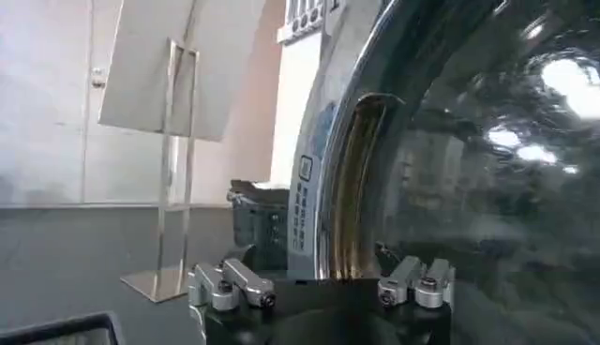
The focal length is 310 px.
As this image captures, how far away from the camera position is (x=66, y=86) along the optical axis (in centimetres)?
261.5

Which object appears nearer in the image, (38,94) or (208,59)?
(208,59)

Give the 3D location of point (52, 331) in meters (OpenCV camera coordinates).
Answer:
(-0.480, 0.292, 0.589)

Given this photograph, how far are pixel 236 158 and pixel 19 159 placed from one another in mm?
1769

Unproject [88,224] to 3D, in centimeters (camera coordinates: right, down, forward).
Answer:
(-153.0, 32.5, 218.8)

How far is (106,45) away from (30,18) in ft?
1.66

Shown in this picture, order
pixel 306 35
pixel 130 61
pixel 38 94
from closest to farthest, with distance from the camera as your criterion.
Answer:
pixel 130 61
pixel 306 35
pixel 38 94

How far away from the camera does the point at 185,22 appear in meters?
1.25

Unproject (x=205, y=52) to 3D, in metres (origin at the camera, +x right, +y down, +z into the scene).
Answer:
(-0.430, -0.551, 1.356)

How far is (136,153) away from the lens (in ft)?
9.63

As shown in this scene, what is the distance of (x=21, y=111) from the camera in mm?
2449

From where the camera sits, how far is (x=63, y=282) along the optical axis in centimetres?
127.0

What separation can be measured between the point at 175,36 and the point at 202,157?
76.65 inches

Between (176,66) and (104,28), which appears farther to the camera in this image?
(104,28)

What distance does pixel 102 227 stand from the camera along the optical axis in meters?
2.17

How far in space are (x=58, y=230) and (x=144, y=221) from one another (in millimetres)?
553

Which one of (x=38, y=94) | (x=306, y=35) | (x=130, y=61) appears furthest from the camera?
(x=38, y=94)

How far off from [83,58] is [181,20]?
2.04 meters

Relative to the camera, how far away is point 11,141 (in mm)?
2430

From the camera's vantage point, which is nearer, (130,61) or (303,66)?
(130,61)

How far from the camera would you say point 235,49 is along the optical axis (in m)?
1.45

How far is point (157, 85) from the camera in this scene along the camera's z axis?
1.27m

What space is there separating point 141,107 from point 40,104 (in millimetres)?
1991
